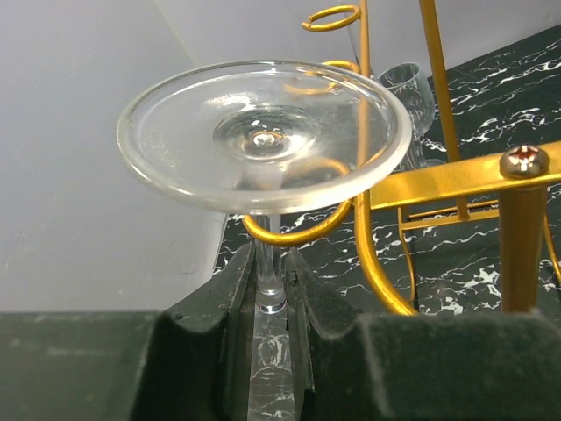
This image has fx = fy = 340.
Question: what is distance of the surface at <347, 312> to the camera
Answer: 7.9 cm

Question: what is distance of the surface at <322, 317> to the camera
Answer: 7.7 cm

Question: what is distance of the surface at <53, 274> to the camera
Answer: 41.8 cm

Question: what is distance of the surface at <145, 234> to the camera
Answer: 56.1 cm

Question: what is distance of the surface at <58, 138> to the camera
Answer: 47.3 cm

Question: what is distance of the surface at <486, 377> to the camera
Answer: 3.0 cm

